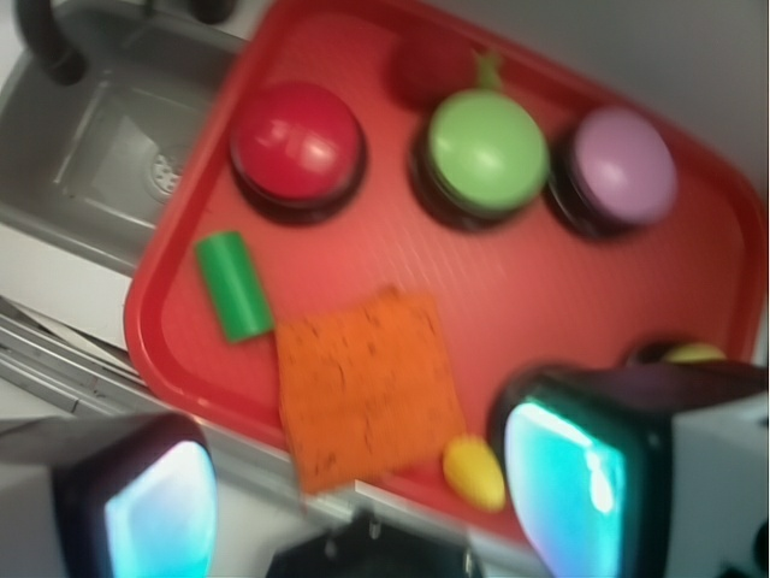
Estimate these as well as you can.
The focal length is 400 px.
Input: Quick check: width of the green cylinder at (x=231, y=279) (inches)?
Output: 1.1
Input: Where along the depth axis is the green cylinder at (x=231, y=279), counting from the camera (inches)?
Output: 8.6
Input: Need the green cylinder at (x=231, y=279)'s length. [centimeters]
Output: 6.1
